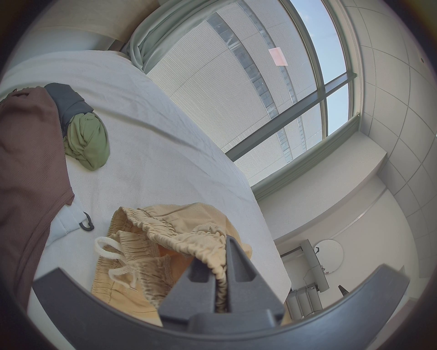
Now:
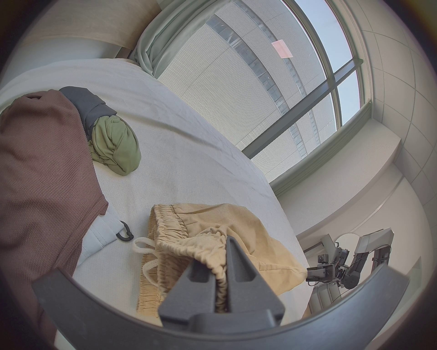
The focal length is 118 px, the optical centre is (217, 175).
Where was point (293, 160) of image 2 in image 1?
[277, 166]
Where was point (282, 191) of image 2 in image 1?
[263, 196]
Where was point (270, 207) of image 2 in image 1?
[247, 210]
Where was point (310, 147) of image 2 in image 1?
[296, 154]
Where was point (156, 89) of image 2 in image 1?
[142, 85]
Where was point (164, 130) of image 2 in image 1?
[140, 127]
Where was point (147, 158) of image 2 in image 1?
[117, 155]
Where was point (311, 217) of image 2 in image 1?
[291, 222]
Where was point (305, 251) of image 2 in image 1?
[283, 255]
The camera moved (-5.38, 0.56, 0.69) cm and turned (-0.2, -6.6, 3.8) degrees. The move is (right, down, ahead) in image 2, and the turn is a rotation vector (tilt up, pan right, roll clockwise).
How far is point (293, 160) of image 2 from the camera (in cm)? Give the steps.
Same point in image 1: (277, 166)
Lens distortion: too large to triangulate
Depth by eye ≈ 168.0 cm
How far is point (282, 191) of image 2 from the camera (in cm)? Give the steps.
Same point in image 1: (263, 196)
Lens distortion: too large to triangulate
Depth by eye ≈ 193.8 cm
